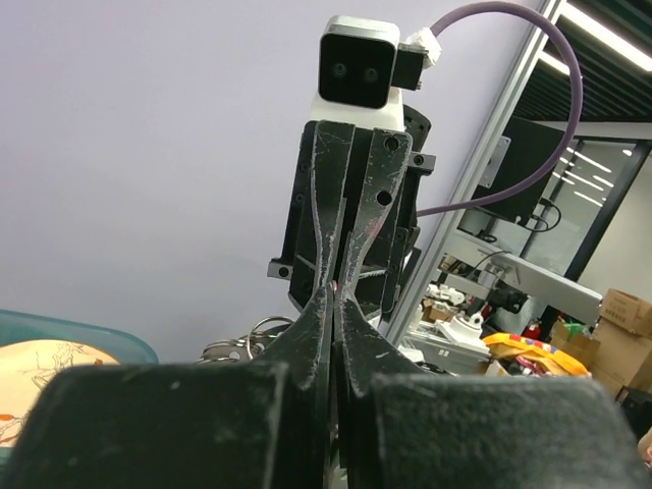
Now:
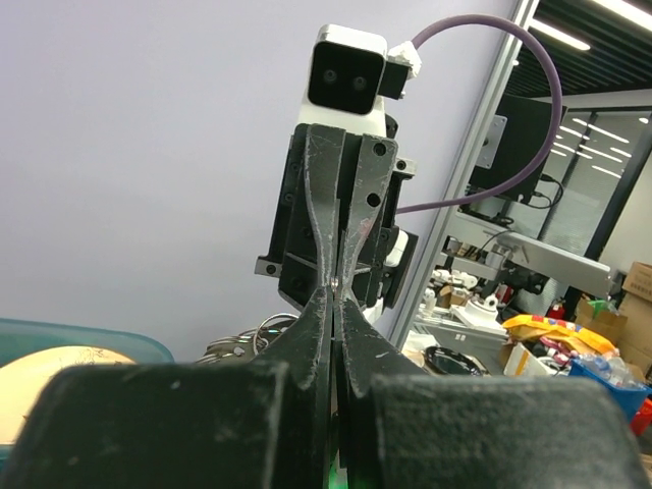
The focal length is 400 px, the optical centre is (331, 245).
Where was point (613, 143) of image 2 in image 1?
[597, 171]
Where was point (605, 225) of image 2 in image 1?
[585, 251]
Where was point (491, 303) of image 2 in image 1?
[476, 320]
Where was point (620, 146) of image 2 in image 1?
[603, 175]
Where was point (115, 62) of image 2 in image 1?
[122, 46]
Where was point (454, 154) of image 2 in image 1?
[458, 171]
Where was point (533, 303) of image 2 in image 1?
[510, 321]
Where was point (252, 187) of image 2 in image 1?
[252, 188]
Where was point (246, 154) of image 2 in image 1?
[249, 153]
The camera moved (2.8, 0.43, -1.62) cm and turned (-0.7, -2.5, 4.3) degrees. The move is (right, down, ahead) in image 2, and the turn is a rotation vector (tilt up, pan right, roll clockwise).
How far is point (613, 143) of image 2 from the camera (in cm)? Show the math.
In image 1: (597, 171)
Lens distortion: small
With the camera's turn undone = (597, 171) rotated by (0.7, 2.5, -4.3) degrees = (617, 143)
Disparity in x = 617 − 613 = 4 px, too small to triangulate
Depth by eye ≈ 482.7 cm
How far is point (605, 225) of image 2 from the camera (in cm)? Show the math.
In image 1: (585, 251)
Lens distortion: small
With the camera's turn undone = (585, 251) rotated by (0.7, 2.5, -4.3) degrees = (610, 226)
Disparity in x = 610 − 605 = 5 px, too small to triangulate
Depth by eye ≈ 443.6 cm
